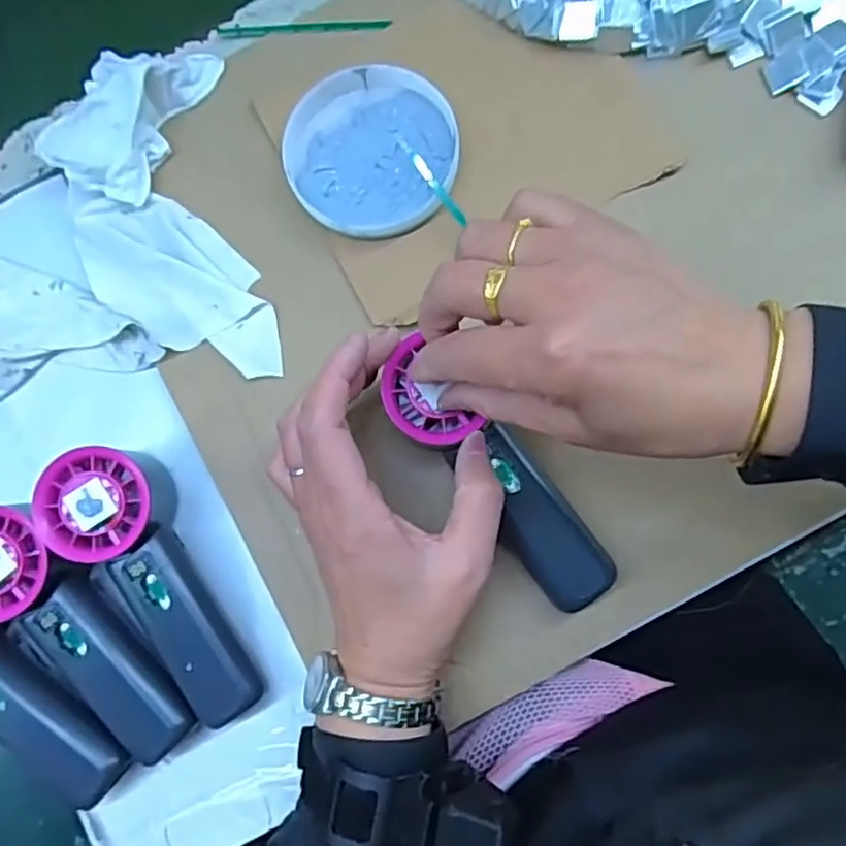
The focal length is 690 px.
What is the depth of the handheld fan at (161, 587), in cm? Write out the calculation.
Opposite edges: (64, 453), (218, 728)
Physical size ≈ 16.4 cm
Apparent size = √((218 - 64)² + (728 - 453)²) = 315 px
Distance from the camera = focal length × physical size / apparent size = 690 × 16.4 / 315 = 35.9 cm
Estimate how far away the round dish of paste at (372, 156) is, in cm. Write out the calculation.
Opposite edges: (281, 151), (460, 151)
Physical size ≈ 10.5 cm
Apparent size = 460 - 281 = 179 px
Distance from the camera = focal length × physical size / apparent size = 690 × 10.5 / 179 = 40.5 cm
